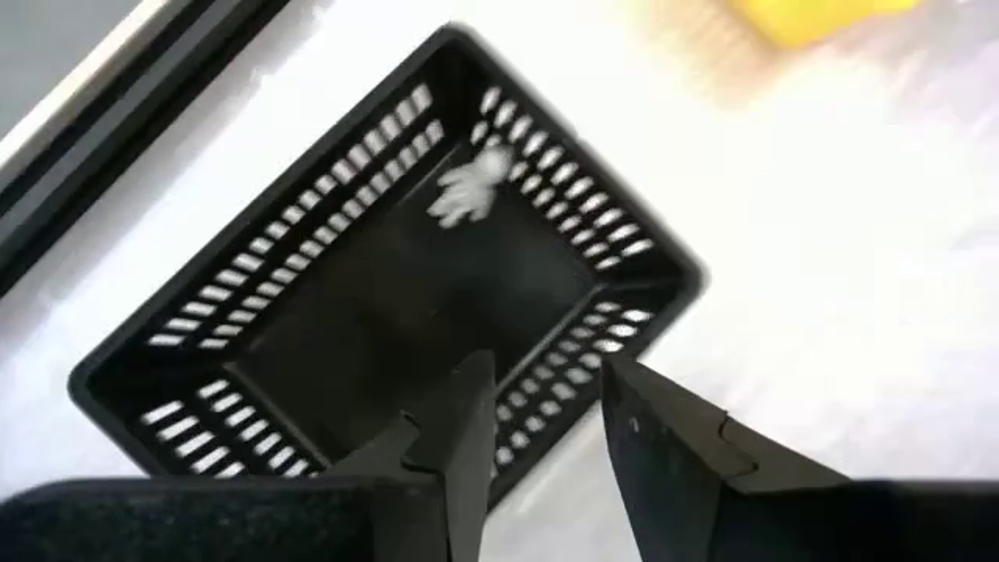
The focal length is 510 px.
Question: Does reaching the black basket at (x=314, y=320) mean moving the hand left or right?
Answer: left

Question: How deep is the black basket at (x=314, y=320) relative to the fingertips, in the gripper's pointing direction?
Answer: about 3.2 inches

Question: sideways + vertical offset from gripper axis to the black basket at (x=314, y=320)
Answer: 3.3 inches left, 0.9 inches down

